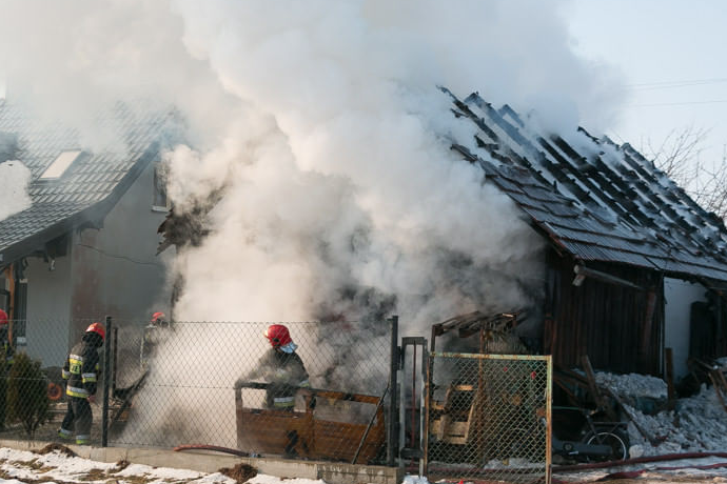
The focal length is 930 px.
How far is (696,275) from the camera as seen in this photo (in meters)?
14.1

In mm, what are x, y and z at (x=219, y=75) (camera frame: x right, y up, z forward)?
(-1789, 2077, 11486)

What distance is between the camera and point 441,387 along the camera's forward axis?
10407 millimetres

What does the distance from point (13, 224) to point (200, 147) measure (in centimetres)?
528

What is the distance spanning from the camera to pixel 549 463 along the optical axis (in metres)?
7.97

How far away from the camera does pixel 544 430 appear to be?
32.6ft

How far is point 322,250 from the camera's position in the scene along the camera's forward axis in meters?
12.3

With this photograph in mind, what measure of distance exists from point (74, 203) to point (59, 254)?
1.03m

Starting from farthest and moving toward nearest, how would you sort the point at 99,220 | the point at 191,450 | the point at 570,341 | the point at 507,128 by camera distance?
the point at 99,220
the point at 507,128
the point at 570,341
the point at 191,450

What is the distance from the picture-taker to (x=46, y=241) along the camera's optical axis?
16344 mm

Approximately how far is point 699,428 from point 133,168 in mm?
11353

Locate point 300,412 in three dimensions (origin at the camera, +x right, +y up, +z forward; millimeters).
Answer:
(-641, -1750, 9472)

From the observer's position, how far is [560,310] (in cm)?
1182

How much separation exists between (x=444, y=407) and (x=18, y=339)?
365 inches

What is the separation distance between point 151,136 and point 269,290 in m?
7.66

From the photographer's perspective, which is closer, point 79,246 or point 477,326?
point 477,326

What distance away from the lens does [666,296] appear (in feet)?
50.2

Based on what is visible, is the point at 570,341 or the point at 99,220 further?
the point at 99,220

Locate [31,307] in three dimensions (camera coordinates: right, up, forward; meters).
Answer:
(-6.25, -1.24, 17.34)

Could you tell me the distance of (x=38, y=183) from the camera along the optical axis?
1890 cm

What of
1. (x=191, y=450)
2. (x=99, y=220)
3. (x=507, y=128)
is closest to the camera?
(x=191, y=450)

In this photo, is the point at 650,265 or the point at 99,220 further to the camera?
the point at 99,220

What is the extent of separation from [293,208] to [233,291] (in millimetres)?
1777
